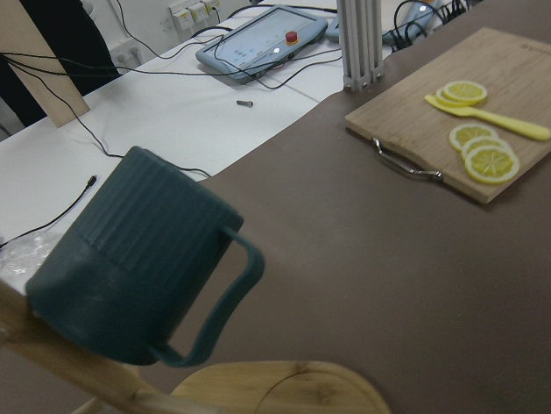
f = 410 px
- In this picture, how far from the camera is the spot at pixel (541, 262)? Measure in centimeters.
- I'd estimate 41.3cm.
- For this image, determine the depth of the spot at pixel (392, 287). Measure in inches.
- Roughly 17.0in.
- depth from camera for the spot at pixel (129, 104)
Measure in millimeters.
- 1022mm from the camera.
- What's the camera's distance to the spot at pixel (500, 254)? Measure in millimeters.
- Looks like 429mm.
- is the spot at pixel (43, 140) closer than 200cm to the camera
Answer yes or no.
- yes
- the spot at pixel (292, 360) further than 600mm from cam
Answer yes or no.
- no
